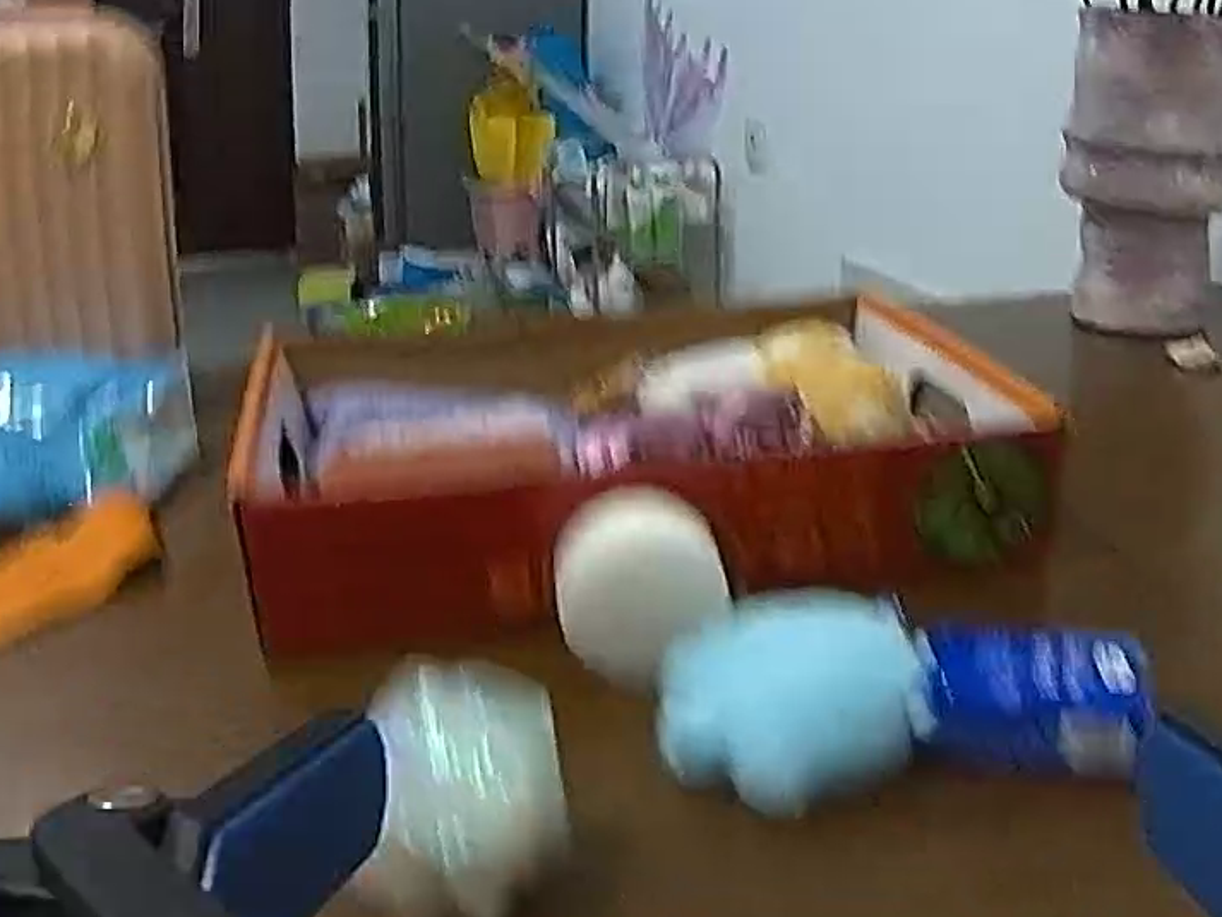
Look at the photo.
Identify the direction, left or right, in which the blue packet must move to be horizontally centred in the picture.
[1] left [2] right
[1]

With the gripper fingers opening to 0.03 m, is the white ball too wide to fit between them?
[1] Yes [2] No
[1]

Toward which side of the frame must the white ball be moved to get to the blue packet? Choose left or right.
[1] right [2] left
[1]

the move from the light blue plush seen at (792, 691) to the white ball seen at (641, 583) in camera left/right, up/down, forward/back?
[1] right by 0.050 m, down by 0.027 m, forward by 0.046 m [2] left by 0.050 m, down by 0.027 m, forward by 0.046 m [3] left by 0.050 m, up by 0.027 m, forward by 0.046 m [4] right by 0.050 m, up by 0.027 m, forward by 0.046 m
[3]

